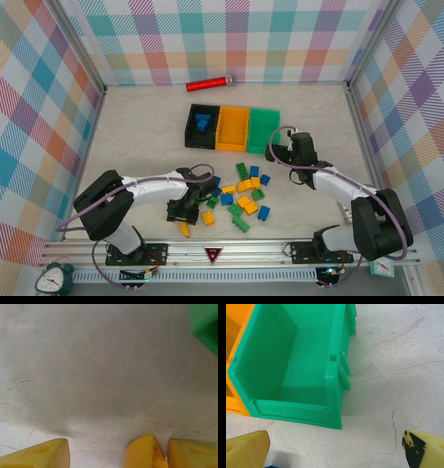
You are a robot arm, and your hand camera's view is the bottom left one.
what's the gap in depth from point [181, 334] to point [86, 447]
In centimetres, please. Roughly is fine.
=> ~5 cm
If you stretched a string from point [6, 334] straight to point [87, 436], how long would it be, in centimetres? Roughly is fine.
=> ~5 cm
Tell me the distance between the camera and point [48, 358]. In centimetres, please. Roughly is fine.
=> ~8 cm
Taking 20 cm as the threshold, is point [161, 428] beyond it from the camera?
=> no
Which is closest to the camera between point [6, 334] and point [87, 436]?
=> point [6, 334]
